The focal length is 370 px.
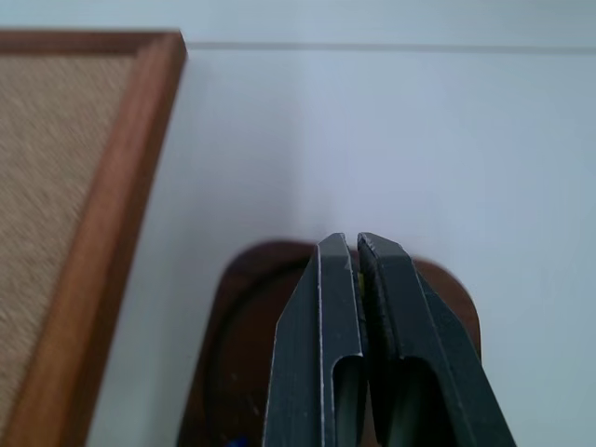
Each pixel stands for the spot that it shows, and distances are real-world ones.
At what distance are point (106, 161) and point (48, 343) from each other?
0.239 ft

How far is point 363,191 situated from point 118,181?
10.1 cm

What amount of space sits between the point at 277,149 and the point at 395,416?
128mm

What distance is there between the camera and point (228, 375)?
115mm

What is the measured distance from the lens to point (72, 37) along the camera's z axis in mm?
187

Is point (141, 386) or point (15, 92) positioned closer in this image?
point (141, 386)

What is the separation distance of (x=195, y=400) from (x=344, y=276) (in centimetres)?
7.3

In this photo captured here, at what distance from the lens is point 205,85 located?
185mm

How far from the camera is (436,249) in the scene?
14.3cm

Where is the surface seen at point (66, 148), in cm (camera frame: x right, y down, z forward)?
(-9.9, -3.2, 15.8)

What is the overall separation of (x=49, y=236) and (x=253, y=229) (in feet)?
0.256

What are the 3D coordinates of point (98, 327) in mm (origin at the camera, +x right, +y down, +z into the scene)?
(-65, 35, 121)

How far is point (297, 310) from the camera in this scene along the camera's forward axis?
0.068 meters

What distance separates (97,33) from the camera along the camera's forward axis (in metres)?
0.187

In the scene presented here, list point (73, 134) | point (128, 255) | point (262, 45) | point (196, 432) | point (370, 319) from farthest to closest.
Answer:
point (262, 45) > point (73, 134) > point (128, 255) > point (196, 432) > point (370, 319)

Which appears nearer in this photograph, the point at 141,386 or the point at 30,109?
the point at 141,386

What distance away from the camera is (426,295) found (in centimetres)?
7.0

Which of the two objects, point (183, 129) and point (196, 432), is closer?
point (196, 432)

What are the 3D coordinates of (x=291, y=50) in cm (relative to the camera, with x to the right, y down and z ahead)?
(0.0, -9.4, 19.9)

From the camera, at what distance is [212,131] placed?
17.2cm

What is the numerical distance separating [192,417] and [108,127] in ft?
0.417

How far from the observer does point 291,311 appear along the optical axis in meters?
0.068

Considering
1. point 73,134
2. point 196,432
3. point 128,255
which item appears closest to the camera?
point 196,432
